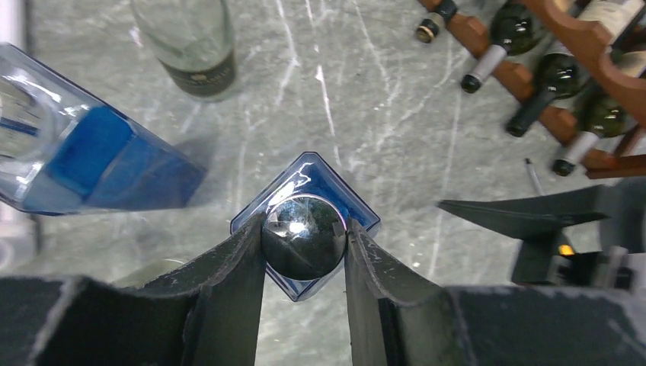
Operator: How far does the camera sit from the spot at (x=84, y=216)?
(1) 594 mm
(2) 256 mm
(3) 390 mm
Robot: 3
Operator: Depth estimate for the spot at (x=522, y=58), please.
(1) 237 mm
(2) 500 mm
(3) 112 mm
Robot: 2
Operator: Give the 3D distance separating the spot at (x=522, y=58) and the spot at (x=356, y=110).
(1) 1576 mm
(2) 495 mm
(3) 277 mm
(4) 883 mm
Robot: 3
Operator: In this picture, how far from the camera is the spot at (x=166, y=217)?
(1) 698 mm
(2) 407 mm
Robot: 2
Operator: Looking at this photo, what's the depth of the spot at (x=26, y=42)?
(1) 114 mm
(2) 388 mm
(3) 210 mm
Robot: 2
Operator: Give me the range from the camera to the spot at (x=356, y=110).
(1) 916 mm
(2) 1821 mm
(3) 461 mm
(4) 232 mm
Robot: 3
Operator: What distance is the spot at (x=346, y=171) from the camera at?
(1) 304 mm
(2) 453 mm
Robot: 2
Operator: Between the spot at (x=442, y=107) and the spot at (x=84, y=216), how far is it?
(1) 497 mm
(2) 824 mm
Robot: 1
